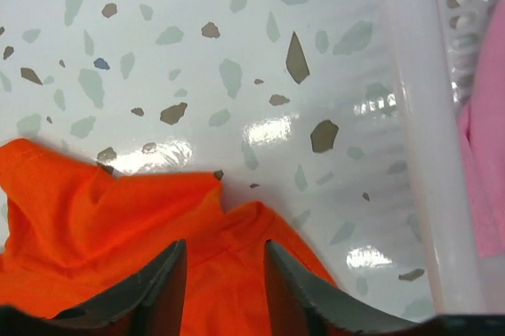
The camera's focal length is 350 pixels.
Relative to my fingers, the orange cloth at (87, 228) is on my left.
In the gripper's forward direction, the gap from the tips to the orange cloth at (87, 228) measures 56 mm.
